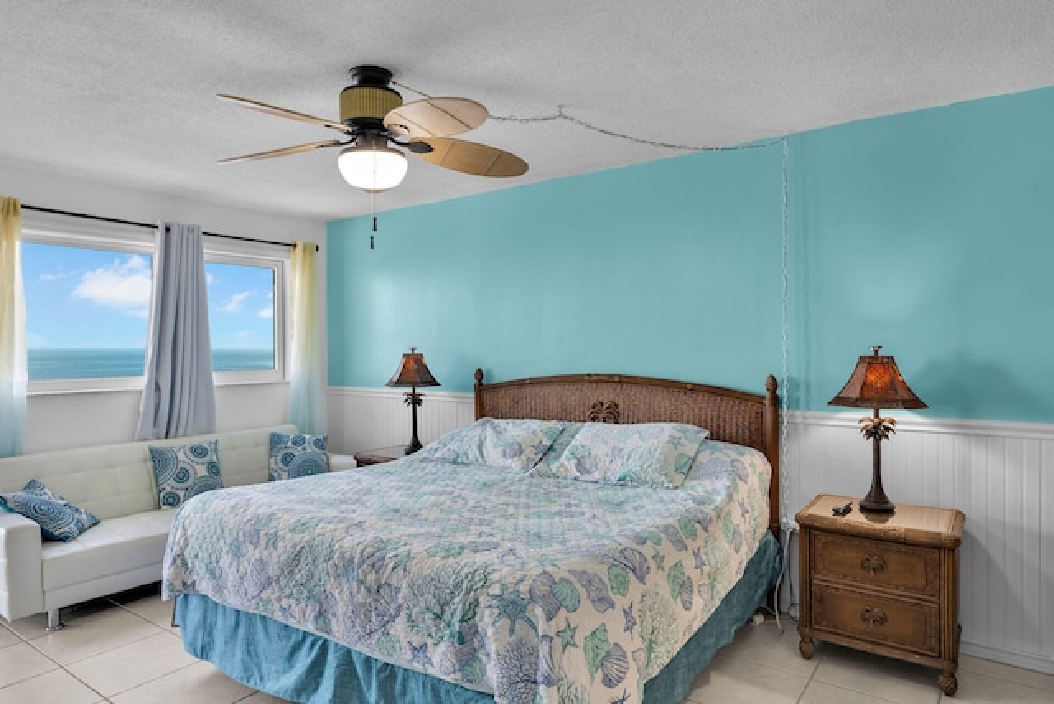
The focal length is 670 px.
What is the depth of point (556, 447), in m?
3.68
